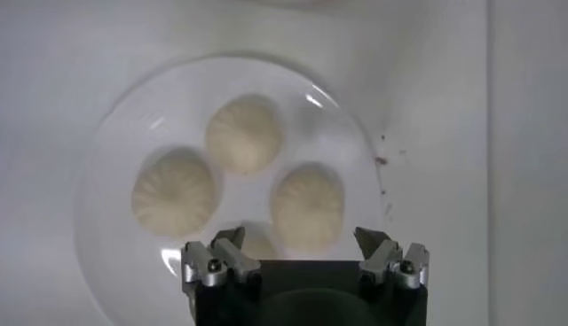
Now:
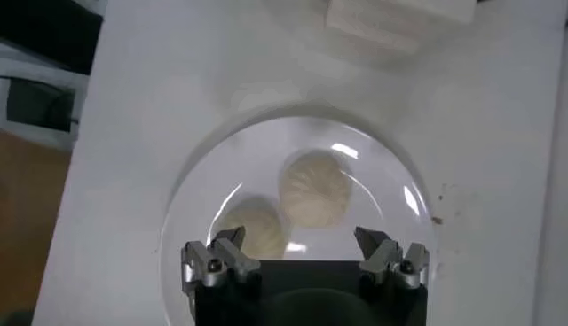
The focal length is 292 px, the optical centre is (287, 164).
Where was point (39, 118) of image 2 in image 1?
out of view
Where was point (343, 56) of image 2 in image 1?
out of view
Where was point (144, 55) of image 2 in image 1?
out of view
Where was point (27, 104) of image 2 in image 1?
out of view
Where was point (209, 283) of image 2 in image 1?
on the gripper
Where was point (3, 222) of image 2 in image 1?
out of view
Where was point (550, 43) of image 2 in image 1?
out of view
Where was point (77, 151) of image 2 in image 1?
out of view
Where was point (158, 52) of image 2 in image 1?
out of view
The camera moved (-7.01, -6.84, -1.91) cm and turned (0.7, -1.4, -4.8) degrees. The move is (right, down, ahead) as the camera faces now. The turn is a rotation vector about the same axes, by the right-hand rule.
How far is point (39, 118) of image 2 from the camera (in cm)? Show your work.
Match in image 1: out of view, so can't triangulate
Estimated depth ≈ 78.8 cm
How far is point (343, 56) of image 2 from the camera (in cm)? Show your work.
Match in image 1: out of view, so can't triangulate
Estimated depth ≈ 34.4 cm
